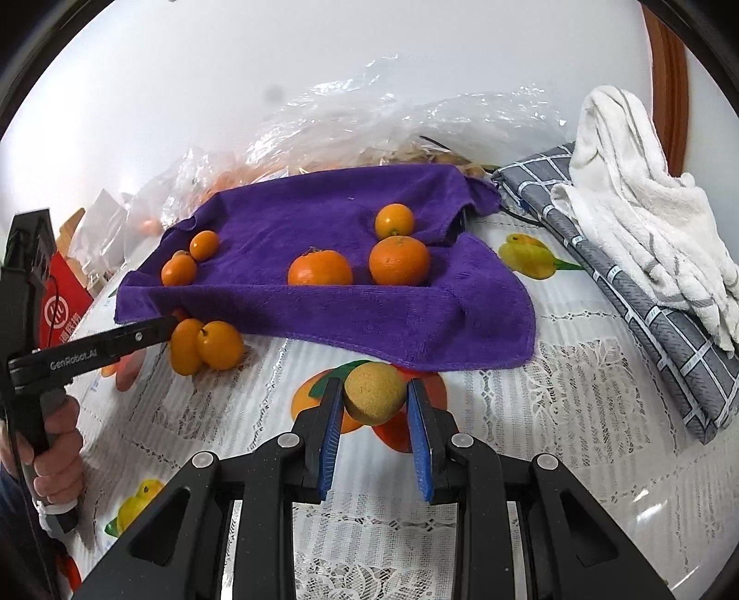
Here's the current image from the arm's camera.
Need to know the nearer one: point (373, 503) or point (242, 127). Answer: point (373, 503)
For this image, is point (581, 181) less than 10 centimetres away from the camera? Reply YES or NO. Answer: NO
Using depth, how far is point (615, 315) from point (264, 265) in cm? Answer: 29.2 centimetres
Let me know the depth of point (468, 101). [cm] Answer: 22.9 centimetres
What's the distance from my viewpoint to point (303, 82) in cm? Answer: 31.6 centimetres
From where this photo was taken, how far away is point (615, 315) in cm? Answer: 15.2 centimetres
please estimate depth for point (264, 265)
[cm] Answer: 24.1 centimetres
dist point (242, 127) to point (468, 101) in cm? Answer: 37.1 centimetres
